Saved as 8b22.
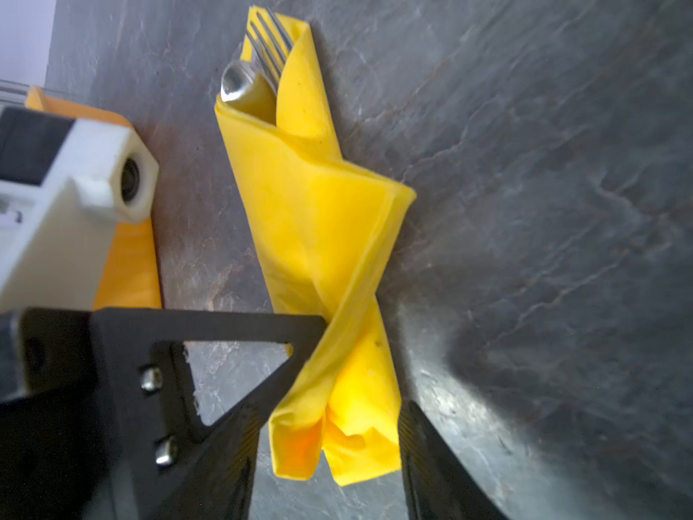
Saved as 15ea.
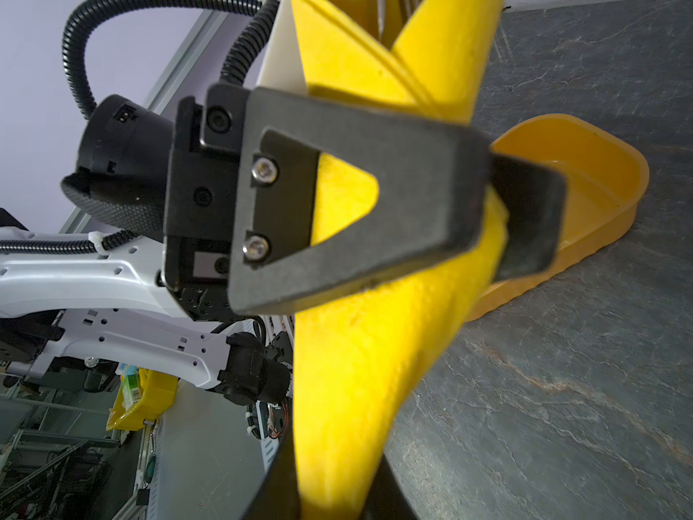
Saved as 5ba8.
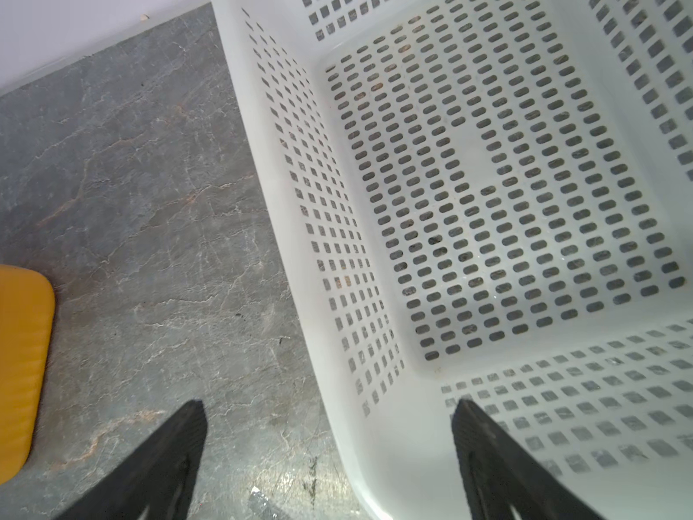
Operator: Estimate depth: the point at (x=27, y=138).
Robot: Approx. 36.2 cm
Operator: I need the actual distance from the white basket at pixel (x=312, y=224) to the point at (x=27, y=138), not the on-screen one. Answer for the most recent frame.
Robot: Approx. 47.2 cm
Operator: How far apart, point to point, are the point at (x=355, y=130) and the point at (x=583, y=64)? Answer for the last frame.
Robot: Approx. 17.2 cm
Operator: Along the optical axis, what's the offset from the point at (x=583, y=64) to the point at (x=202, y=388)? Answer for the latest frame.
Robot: Approx. 5.2 cm
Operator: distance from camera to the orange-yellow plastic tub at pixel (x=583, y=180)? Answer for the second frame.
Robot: Approx. 35.7 cm
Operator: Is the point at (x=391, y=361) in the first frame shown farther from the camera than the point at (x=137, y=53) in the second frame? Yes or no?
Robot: No
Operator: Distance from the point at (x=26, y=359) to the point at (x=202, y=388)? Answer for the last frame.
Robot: Approx. 21.0 cm
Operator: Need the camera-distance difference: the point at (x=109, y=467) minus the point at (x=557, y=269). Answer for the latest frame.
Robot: Approx. 7.4 cm
